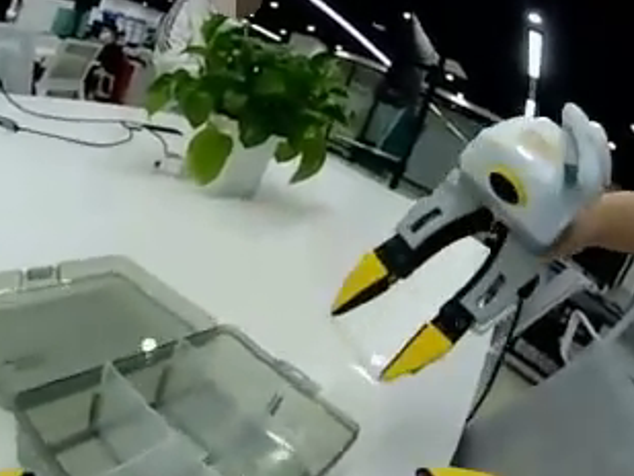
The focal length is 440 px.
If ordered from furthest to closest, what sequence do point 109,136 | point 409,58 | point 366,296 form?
point 409,58
point 109,136
point 366,296

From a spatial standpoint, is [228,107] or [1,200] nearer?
[1,200]

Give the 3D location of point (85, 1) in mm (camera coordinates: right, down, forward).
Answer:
(-1916, -2220, 3067)

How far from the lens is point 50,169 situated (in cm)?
51.2

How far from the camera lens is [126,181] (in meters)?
0.590

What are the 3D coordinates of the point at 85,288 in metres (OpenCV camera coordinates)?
(-0.165, 0.034, 0.276)

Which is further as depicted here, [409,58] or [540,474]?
[409,58]

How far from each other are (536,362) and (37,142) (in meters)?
3.096

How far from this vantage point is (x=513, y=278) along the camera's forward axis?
25.3 cm

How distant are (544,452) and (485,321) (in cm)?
14.4

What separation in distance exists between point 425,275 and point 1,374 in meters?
0.761

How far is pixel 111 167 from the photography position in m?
0.624

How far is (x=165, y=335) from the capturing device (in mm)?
267

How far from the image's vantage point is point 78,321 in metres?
0.241

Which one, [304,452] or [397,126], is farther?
[397,126]

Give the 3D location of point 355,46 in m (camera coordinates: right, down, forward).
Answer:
(0.591, -2.442, 5.169)

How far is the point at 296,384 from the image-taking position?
261mm

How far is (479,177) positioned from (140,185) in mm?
497

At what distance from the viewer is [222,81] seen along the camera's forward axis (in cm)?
64.7

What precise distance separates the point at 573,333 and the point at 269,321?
2.628 meters

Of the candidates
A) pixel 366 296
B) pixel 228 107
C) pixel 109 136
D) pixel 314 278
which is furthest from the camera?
pixel 109 136

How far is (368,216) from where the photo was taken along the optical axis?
111.3 cm

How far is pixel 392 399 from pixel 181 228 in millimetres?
317
